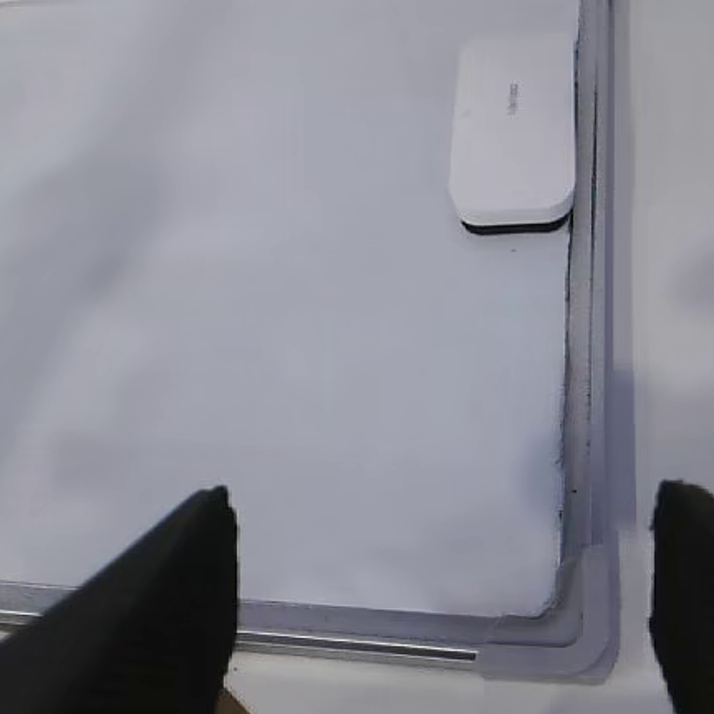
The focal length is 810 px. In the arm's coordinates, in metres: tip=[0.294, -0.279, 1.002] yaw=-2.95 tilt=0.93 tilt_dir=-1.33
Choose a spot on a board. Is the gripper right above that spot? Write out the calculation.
Board: at (378, 530)
Spot straight below the gripper: (471, 702)
Error right in the image: about -0.036 m
Error up in the image: about 0.067 m
Image right, in the arm's axes = (cos(yaw), sin(yaw)) = (cos(-2.95), sin(-2.95)) = (-0.982, -0.190)
Image up, in the arm's axes = (-sin(yaw), cos(yaw)) = (0.190, -0.982)
Move = error right * image right + error up * image up = -0.036 * (-0.982, -0.190) + 0.067 * (0.190, -0.982) = (0.048, -0.059) m
Goal = tip + move = (0.294, -0.279) + (0.048, -0.059) = (0.342, -0.338) m
Length of the move = sqrt(0.048^2 + (-0.059)^2) = 0.076 m
Lined up (within 0.02 m)? 0.076 >= 0.02, so no
